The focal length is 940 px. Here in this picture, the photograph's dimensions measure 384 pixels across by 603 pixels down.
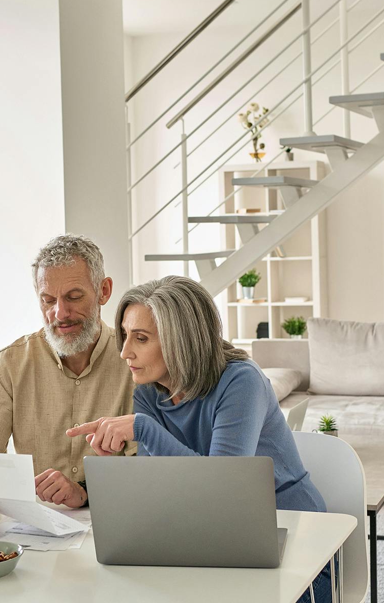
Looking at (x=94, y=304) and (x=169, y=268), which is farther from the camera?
(x=169, y=268)

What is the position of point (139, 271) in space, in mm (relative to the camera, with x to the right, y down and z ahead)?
(-438, -249, 7836)

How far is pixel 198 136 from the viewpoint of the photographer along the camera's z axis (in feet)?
25.4

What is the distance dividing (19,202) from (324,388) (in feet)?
7.16

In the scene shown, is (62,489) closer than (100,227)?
Yes

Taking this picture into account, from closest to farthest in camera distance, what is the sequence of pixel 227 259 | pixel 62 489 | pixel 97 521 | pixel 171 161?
pixel 97 521, pixel 62 489, pixel 227 259, pixel 171 161

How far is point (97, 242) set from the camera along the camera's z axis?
4470 mm

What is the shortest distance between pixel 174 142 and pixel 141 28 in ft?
3.21

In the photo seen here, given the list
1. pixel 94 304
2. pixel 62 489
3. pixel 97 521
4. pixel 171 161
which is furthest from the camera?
pixel 171 161

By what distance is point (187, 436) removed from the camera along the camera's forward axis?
6.70ft

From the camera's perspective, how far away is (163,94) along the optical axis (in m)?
7.85

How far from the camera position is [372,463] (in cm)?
368

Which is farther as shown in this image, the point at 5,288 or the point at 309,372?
the point at 309,372

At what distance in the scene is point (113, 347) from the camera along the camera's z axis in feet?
7.77

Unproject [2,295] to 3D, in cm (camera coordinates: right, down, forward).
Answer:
(-89, -3, 437)

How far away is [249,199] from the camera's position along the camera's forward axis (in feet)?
24.4

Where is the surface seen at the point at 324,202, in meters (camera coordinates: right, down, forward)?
(0.70, -0.52, 5.02)

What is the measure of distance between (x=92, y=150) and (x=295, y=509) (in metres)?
2.77

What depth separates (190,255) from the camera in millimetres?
4954

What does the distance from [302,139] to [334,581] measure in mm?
3304

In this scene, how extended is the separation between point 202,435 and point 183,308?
0.28 metres

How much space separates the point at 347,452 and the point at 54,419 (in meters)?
0.72

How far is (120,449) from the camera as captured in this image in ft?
5.87
